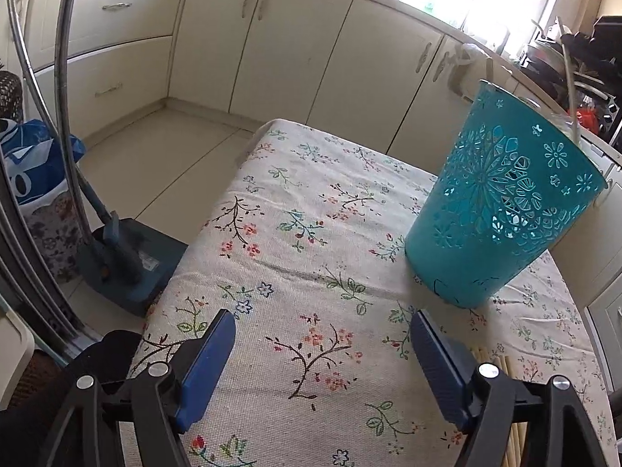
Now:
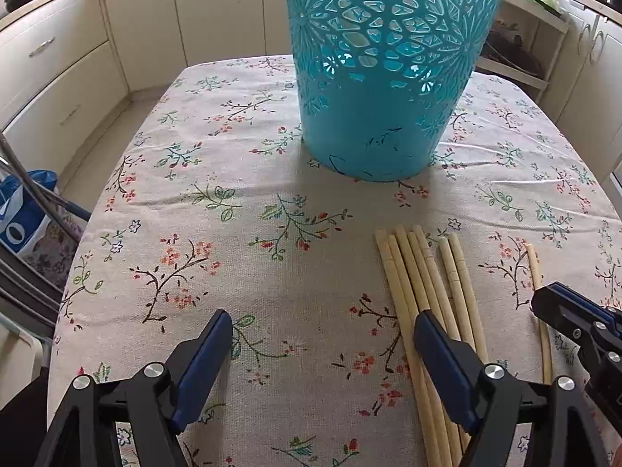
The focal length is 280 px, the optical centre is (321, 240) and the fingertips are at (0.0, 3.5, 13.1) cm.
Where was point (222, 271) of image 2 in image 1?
[366, 361]
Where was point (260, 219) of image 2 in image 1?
[388, 320]
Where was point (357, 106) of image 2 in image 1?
[483, 256]
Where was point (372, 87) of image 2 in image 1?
[499, 249]
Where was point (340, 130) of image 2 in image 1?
[457, 265]
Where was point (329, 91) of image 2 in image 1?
[469, 238]
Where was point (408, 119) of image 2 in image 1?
[505, 274]
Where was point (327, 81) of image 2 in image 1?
[473, 233]
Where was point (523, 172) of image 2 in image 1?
[537, 311]
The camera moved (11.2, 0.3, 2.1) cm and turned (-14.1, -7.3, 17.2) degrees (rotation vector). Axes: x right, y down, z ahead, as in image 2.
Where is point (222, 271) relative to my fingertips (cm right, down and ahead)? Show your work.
Match in image 1: (366, 361)
Lens distortion: small
Without the rotation = (366, 361) rotated by (14.1, 7.3, -17.2) degrees = (422, 266)
Shift in x = 422 - 222 = 200 px
Pixels from centre = 422 - 321 = 101 px
Depth = (focal length * move right - pixels from centre * move ahead) / shift = (280 * 11.2 - 101 * 2.1) / 200 = (3136 - 212.1) / 200 = 2923.9 / 200 = 14.6 cm
Right of the camera ≈ -5.4 cm
Down from the camera ≈ 1.7 cm
Offset = (right, down, depth) - fingertips = (-5.4, 1.7, 14.6) - (0.0, 3.5, 13.1) = (-5.4, -1.8, 1.5) cm
Is that point where the fingertips would close? no
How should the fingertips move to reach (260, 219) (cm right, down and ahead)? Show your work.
Match in image 1: (388, 320)
Lens distortion: small
Without the rotation = (388, 320) rotated by (14.1, 7.3, -17.2) degrees = (435, 223)
Shift in x = 435 - 260 = 175 px
Pixels from centre = 435 - 321 = 114 px
Depth = (focal length * move right - pixels from centre * move ahead) / shift = (280 * 11.2 - 114 * 2.1) / 175 = (3136 - 239.4) / 175 = 2896.6 / 175 = 16.6 cm
Right of the camera = (x - centre x) * depth / focal length = (260 - 321) * 16.6 / 280 = -3.6 cm
Down from the camera = (y - centre y) * depth / focal length = (219 - 240) * 16.6 / 280 = -1.2 cm
Offset = (right, down, depth) - fingertips = (-3.6, -1.2, 16.6) - (0.0, 3.5, 13.1) = (-3.6, -4.7, 3.5) cm
Is that point where the fingertips would close? no
